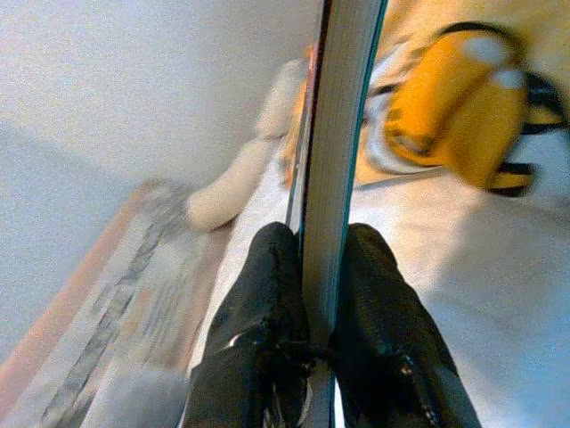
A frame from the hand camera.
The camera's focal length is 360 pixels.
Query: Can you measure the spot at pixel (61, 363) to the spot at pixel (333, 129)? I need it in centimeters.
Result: Around 119.1 cm, point to point.
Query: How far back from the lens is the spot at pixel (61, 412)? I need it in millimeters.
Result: I'd estimate 909 mm.
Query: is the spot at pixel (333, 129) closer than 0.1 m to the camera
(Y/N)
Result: Y
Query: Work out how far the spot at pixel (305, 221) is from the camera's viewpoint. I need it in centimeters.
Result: Maybe 7.3 cm.
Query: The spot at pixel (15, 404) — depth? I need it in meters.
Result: Its depth is about 0.906 m.
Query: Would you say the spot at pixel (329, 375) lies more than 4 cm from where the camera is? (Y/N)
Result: Y
